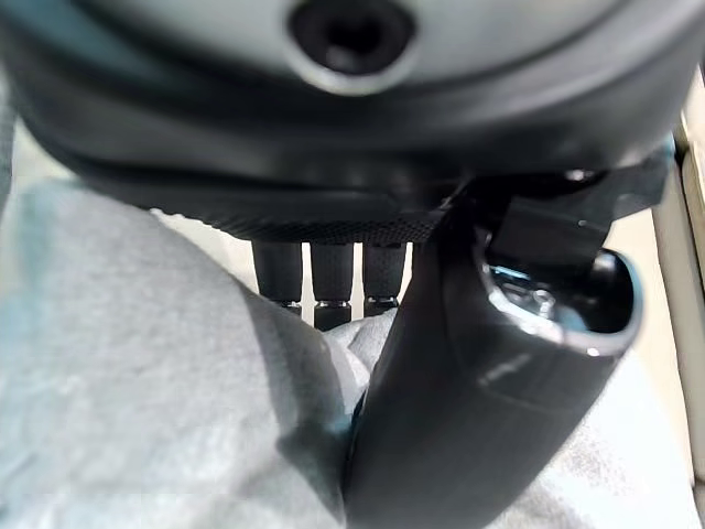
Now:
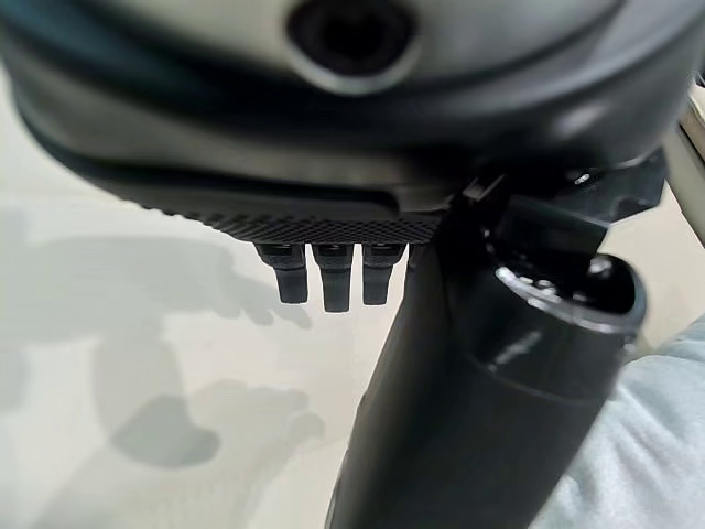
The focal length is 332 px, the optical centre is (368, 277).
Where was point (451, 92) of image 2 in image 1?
on the gripper
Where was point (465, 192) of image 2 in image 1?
on the gripper
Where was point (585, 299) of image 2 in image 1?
on the gripper
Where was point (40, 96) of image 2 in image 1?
on the gripper
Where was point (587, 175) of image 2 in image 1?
on the gripper
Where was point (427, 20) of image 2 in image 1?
on the gripper
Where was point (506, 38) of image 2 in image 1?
on the gripper
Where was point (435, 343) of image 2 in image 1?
on the gripper
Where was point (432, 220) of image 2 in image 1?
on the gripper
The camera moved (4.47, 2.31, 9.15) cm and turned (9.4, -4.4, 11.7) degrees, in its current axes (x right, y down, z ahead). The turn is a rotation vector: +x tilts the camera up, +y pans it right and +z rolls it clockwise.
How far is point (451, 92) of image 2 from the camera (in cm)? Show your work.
Same point in image 1: it moves with the camera, so can't triangulate
Estimated depth ~ 5.1 cm
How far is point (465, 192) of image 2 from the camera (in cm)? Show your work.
Same point in image 1: it moves with the camera, so can't triangulate
Estimated depth ~ 6.9 cm
